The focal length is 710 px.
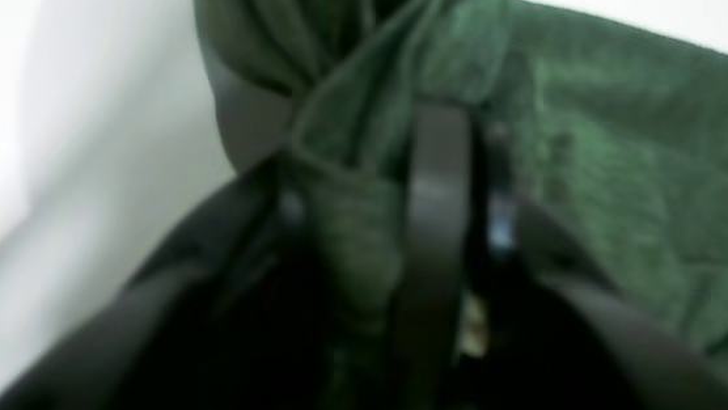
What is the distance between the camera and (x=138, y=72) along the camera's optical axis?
153mm

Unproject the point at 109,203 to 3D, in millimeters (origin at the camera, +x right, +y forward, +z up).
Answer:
(-53, 151, 0)

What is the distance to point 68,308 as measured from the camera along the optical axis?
148mm

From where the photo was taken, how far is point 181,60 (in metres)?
0.157

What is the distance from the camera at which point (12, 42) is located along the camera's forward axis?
0.473 ft

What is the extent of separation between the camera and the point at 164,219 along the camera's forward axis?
155 mm

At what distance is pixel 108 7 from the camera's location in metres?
0.151

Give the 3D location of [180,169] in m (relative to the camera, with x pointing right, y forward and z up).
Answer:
(-0.040, 0.157, 0.008)

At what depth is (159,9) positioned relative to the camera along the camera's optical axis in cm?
15.5

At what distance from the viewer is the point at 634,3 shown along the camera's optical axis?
0.666ft

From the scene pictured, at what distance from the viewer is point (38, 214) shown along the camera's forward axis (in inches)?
5.74

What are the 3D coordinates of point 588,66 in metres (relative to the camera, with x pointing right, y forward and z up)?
(0.059, 0.185, 0.037)
